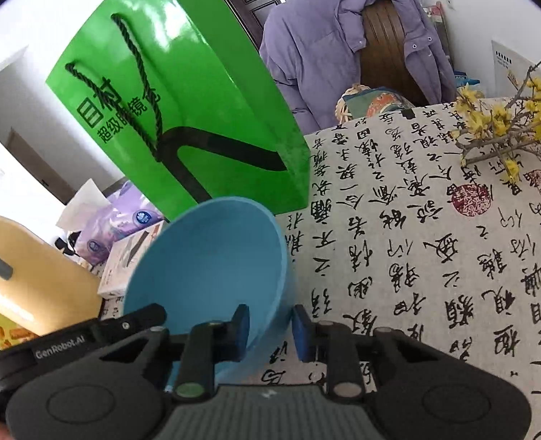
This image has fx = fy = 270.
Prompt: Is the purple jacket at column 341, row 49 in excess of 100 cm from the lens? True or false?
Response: False

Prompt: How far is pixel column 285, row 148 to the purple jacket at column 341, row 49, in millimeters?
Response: About 647 mm.

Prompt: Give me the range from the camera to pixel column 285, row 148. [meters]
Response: Pixel column 285, row 148 sits about 0.252 m away.

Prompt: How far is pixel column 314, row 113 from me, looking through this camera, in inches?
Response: Looks like 32.6 in.

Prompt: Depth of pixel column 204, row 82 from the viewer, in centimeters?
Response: Maybe 18.8 cm.

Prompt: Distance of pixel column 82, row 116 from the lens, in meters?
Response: Close to 0.214 m.

